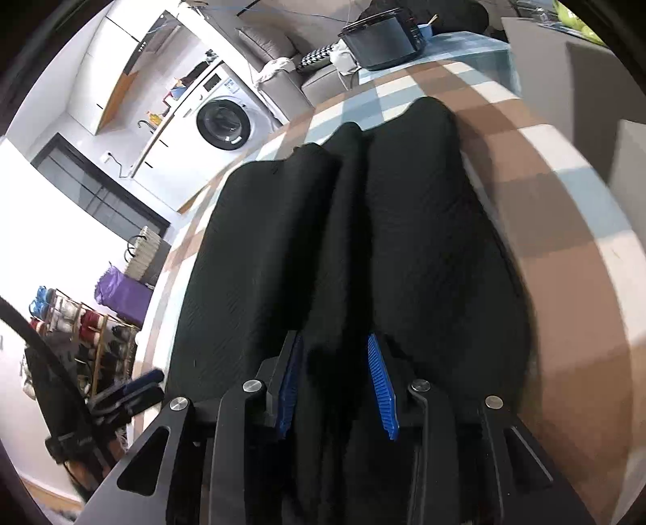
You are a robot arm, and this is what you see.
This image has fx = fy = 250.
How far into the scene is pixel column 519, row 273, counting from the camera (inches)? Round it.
5 inches
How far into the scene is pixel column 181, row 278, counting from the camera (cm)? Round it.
36 centimetres
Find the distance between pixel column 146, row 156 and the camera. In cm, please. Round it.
211 centimetres
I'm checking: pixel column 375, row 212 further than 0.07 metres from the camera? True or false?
True
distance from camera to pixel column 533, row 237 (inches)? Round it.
5 inches
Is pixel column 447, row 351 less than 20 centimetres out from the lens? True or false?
True
